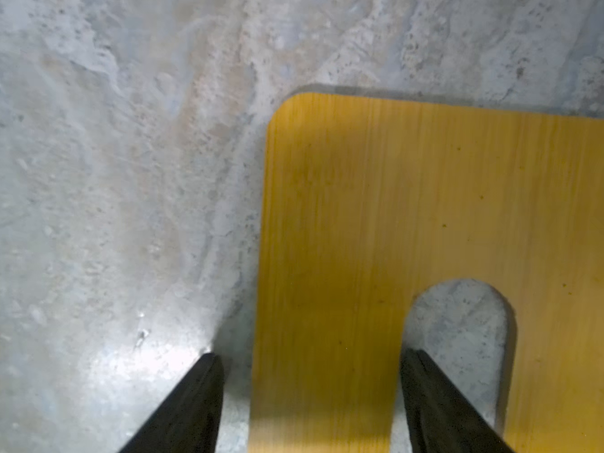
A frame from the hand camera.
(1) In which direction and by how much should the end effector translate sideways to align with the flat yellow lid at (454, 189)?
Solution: Should be 4.3 cm to the right.
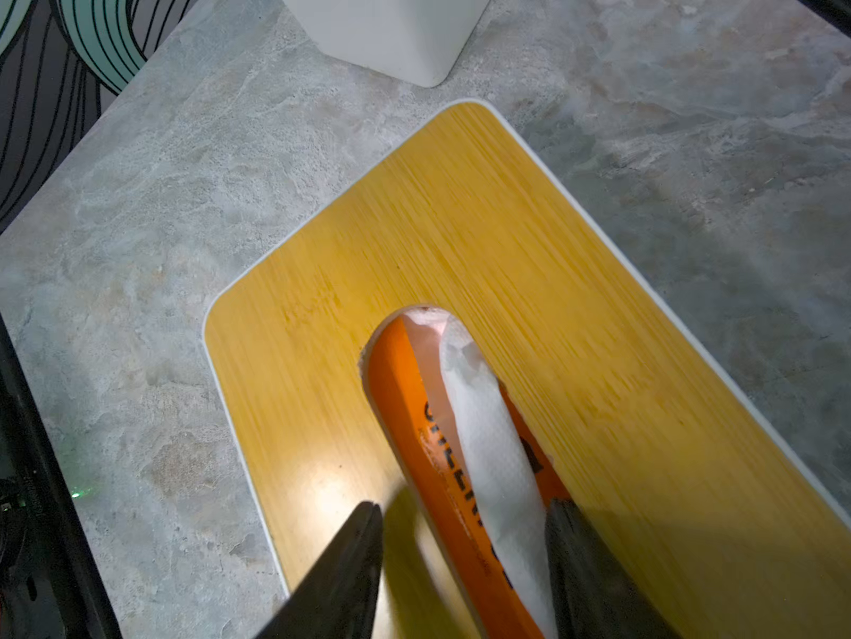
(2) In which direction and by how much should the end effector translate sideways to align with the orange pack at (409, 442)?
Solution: Should be 1.5 cm to the left.
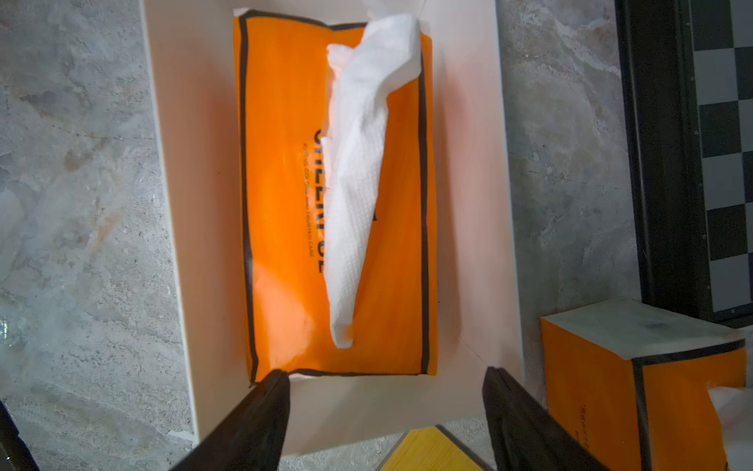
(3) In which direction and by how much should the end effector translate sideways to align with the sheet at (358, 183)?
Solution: Should be 1.1 cm to the left.
